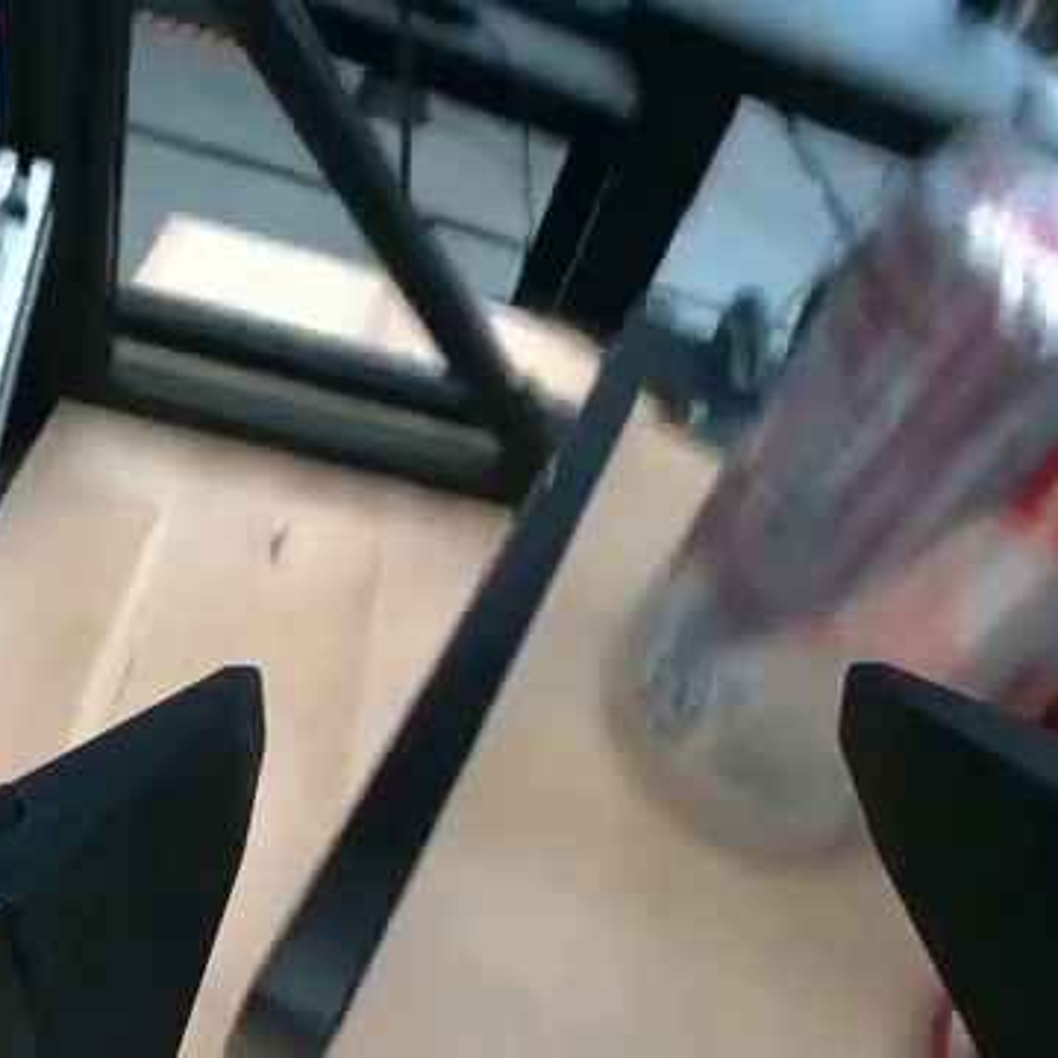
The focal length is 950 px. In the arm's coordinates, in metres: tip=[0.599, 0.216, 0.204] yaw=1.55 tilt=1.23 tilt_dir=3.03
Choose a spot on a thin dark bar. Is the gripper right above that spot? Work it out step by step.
Thin dark bar: pixel (283, 45)
Going straight down, the gripper lands at: (442, 933)
Error right in the image ≈ -0.075 m
Error up in the image ≈ 0.273 m
Image right, in the arm's axes = (cos(yaw), sin(yaw)) = (cos(1.55), sin(1.55)) = (0.021, 1.000)
Image up, in the arm's axes = (-sin(yaw), cos(yaw)) = (-1.000, 0.021)
Move = error right * image right + error up * image up = -0.075 * (0.021, 1.000) + 0.273 * (-1.000, 0.021) = (-0.275, -0.069) m
New position = tip + move = (0.599, 0.216) + (-0.275, -0.069) = (0.324, 0.147) m
Distance to move = sqrt((-0.275)^2 + (-0.069)^2) = 0.284 m
Lined up (within 0.02 m)? 0.284 >= 0.02, so no
